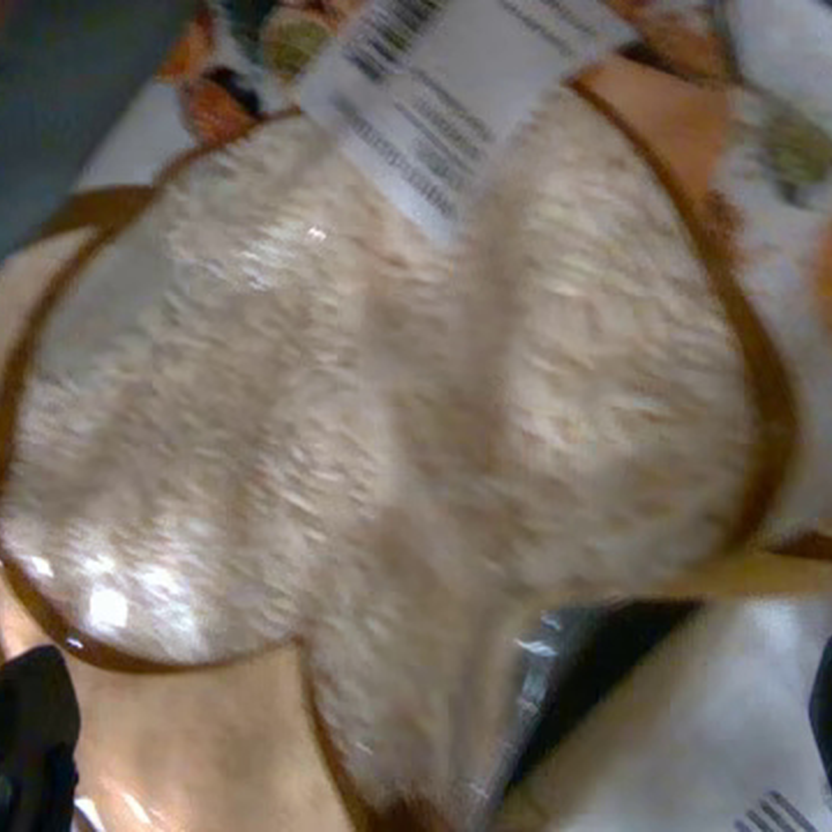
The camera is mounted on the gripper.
Where is the barcode @ (389, 33) left-right relative to the gripper fingers, and how far? Round it.
left by 1 cm
Guess how far the barcode @ (389, 33) is from the lens. Round it.
12 cm
Gripper vs the barcode @ (389, 33) in the camera picture: move up or move down to point straight at it?
up
